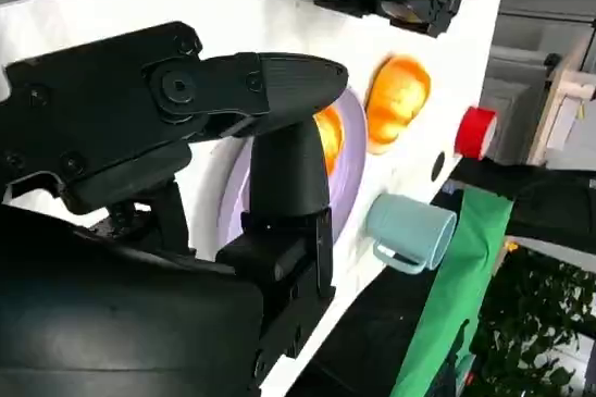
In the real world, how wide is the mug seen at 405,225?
Roughly 115 millimeters
